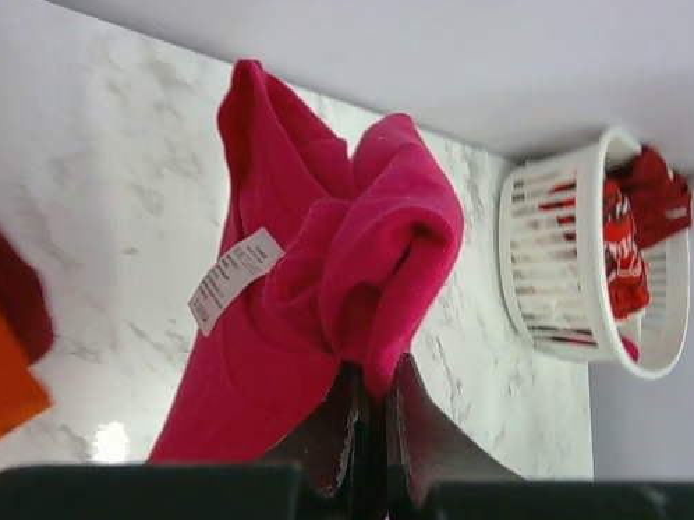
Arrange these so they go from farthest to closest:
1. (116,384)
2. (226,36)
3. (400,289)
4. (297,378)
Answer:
1. (226,36)
2. (116,384)
3. (297,378)
4. (400,289)

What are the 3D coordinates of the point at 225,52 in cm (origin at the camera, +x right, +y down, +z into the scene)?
(-10.5, -17.9, 49.0)

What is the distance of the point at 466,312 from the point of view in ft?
2.329

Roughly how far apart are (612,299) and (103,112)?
0.629m

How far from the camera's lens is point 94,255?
1.320 feet

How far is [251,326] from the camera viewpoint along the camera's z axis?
16.3cm

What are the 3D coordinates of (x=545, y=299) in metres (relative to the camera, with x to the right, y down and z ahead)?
(0.265, 0.052, 0.712)

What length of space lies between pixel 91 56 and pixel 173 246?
148mm

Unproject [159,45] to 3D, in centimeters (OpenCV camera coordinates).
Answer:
(-14.8, -17.0, 45.2)

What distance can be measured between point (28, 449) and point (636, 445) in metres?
0.959

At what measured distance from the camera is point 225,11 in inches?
16.91

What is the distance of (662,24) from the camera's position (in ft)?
1.452

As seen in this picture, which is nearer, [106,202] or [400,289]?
[400,289]

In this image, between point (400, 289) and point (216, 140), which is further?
point (216, 140)

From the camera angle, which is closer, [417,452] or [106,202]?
[417,452]

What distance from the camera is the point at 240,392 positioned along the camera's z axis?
0.159m

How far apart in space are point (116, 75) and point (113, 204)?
9.7cm

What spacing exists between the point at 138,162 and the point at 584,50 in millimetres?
395

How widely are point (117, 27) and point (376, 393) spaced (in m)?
0.421

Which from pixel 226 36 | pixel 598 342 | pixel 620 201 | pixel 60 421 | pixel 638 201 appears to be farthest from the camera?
pixel 638 201

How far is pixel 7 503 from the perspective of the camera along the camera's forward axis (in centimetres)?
3.3

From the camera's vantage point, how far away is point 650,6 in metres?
0.415

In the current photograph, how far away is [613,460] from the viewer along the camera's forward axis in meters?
0.965
